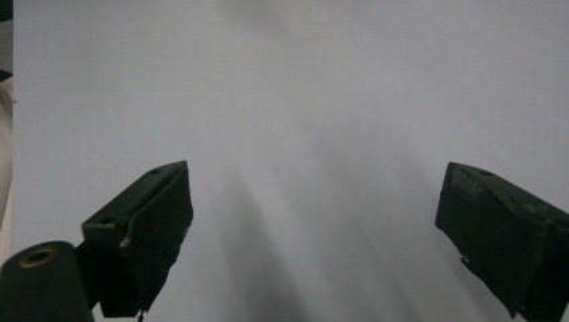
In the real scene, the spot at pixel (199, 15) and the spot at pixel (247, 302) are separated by 8.4 inches, point to point.
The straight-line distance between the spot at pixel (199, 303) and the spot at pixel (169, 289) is 0.6 inches.
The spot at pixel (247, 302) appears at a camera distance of 4.9 inches.
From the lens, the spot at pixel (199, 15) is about 9.2 inches away.
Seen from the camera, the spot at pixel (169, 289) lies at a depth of 5.1 inches.
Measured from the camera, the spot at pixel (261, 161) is 6.3 inches away.
